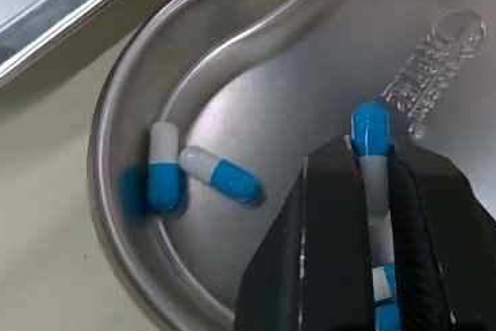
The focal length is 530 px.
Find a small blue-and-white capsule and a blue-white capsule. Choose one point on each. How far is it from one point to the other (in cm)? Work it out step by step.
Small blue-and-white capsule: at (202, 164), depth ≈ 12.8 cm
Blue-white capsule: at (162, 180), depth ≈ 12.8 cm
Difference across the image ≈ 1.0 cm
Depth difference = 12.8 - 12.8 = 0.0 cm
Total distance = sqrt(difference across the image^2 + depth difference^2) = sqrt(1.0^2 + 0.0^2) = 1.0 cm
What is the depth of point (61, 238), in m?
0.131
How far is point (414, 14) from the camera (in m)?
0.149
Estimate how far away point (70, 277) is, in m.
0.128
